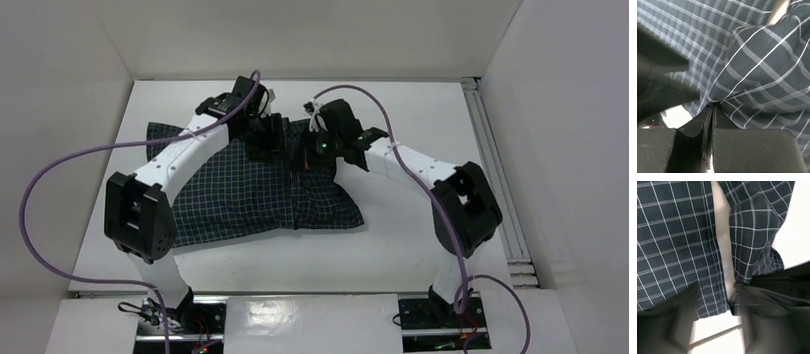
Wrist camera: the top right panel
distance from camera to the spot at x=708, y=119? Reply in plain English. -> The distance between the lens and the spot at x=708, y=119 is 9.3 cm.
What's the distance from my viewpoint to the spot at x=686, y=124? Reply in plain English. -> Measured from the camera, the spot at x=686, y=124 is 8.4 cm away.
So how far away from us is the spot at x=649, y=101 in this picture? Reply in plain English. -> The photo places the spot at x=649, y=101 at a depth of 10.8 cm.
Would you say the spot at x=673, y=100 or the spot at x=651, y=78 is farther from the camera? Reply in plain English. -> Out of the spot at x=673, y=100 and the spot at x=651, y=78, the one further from the camera is the spot at x=673, y=100.
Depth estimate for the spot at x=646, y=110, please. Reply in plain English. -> The photo places the spot at x=646, y=110 at a depth of 10.9 cm.
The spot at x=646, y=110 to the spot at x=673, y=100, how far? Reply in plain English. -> The 3D distance between the spot at x=646, y=110 and the spot at x=673, y=100 comes to 2.2 cm.
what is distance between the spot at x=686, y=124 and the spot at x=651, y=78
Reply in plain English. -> As the crow flies, the spot at x=686, y=124 to the spot at x=651, y=78 is 4.2 cm.
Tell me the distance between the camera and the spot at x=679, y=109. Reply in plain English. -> From the lens, the spot at x=679, y=109 is about 39.7 cm away.
